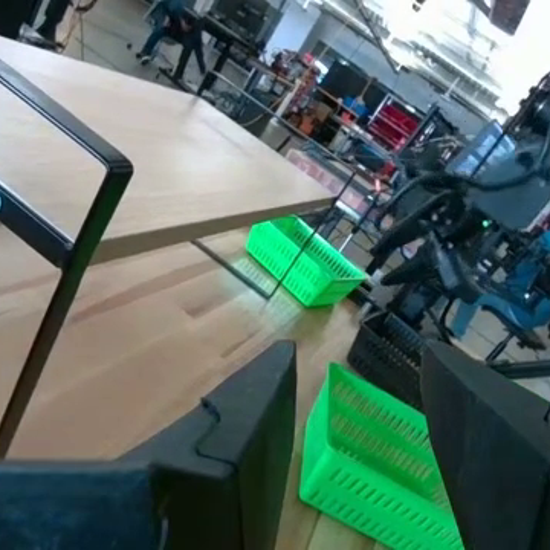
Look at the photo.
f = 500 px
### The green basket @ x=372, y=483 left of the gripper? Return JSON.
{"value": false}

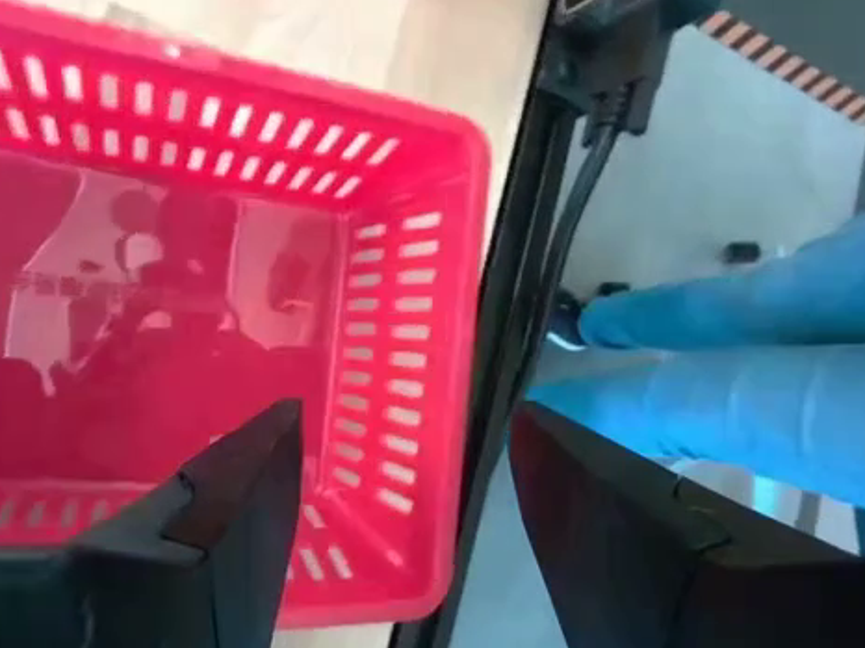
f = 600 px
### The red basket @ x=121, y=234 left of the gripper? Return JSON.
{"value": true}

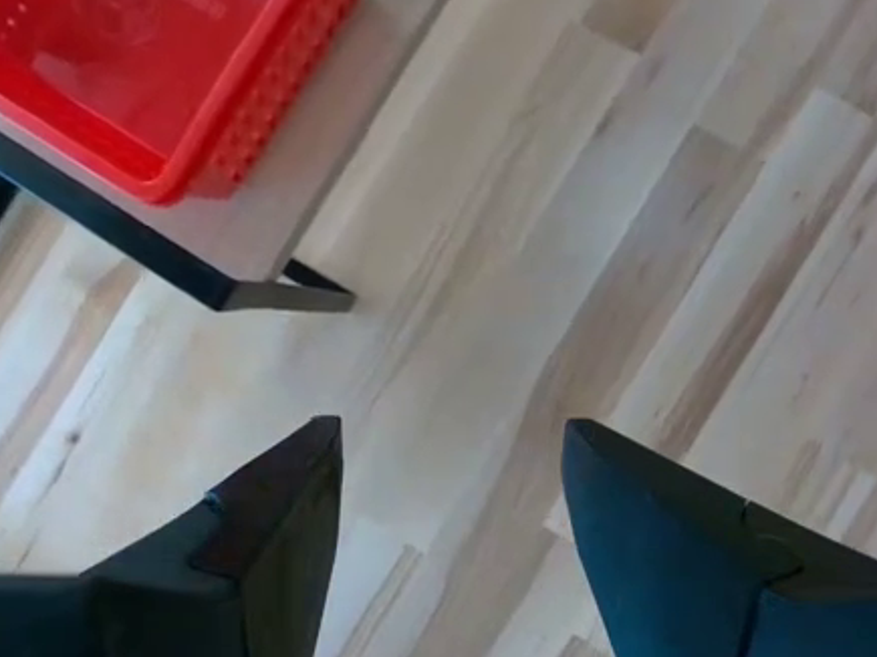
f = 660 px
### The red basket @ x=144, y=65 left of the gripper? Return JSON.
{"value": true}

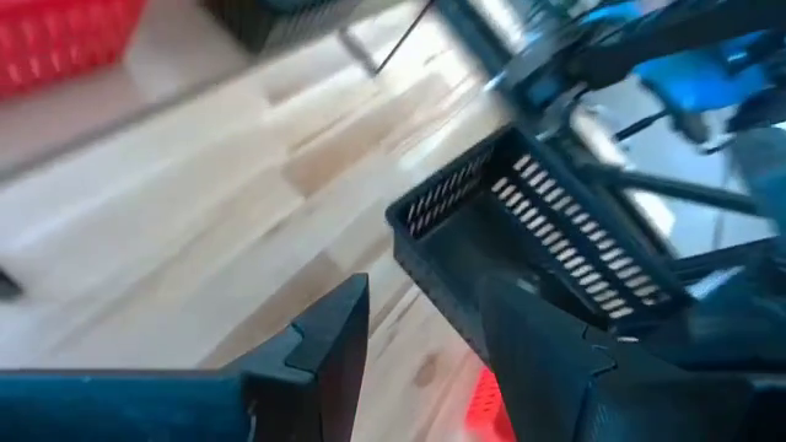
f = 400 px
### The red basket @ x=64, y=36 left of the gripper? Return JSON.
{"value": true}

